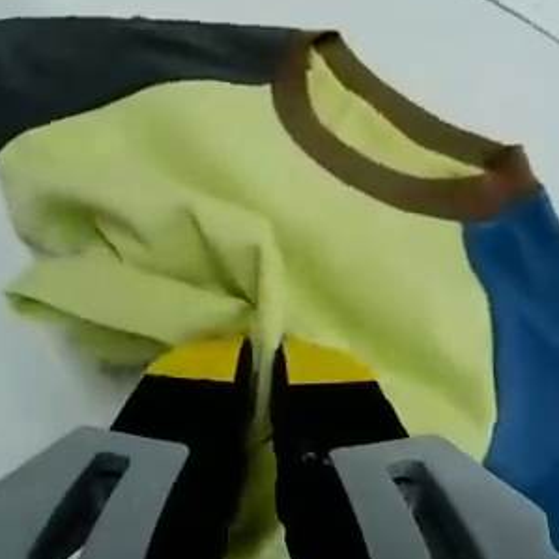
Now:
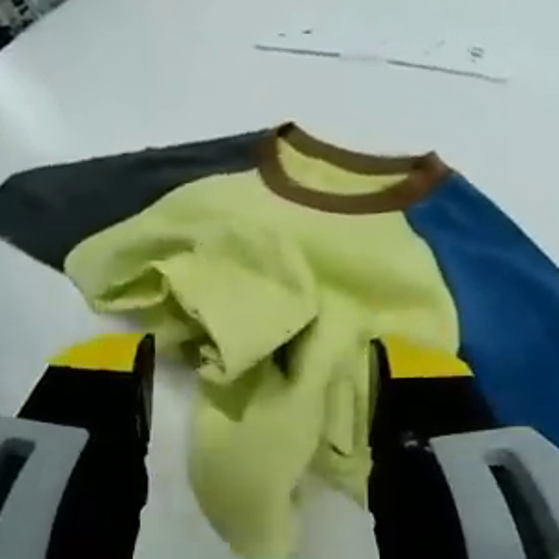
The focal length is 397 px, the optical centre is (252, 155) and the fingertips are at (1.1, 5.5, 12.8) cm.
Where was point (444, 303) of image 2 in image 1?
[485, 401]
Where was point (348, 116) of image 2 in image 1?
[412, 47]
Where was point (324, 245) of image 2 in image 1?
[335, 241]
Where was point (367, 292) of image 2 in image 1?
[379, 338]
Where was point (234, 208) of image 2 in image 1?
[224, 138]
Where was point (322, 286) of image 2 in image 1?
[316, 305]
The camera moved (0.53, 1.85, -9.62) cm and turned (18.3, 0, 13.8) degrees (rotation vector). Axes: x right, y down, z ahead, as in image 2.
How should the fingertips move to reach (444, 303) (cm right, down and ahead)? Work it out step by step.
In image 1: (485, 401)
Lens distortion: too large to triangulate
Depth ≈ 17.8 cm
Right of the camera ≈ 9.9 cm
Down from the camera ≈ 7.6 cm
From the fingertips = (right, down, depth) − fingertips = (9.9, 7.6, 17.8) − (1.1, 5.5, 12.8) = (8.8, 2.1, 5.0) cm
Between the fingers? no
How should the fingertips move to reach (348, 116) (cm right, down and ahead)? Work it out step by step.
In image 1: (412, 47)
Lens distortion: too large to triangulate
Depth ≈ 32.3 cm
Right of the camera ≈ 8.0 cm
Down from the camera ≈ -3.3 cm
From the fingertips = (right, down, depth) − fingertips = (8.0, -3.3, 32.3) − (1.1, 5.5, 12.8) = (6.9, -8.8, 19.5) cm
Between the fingers? no
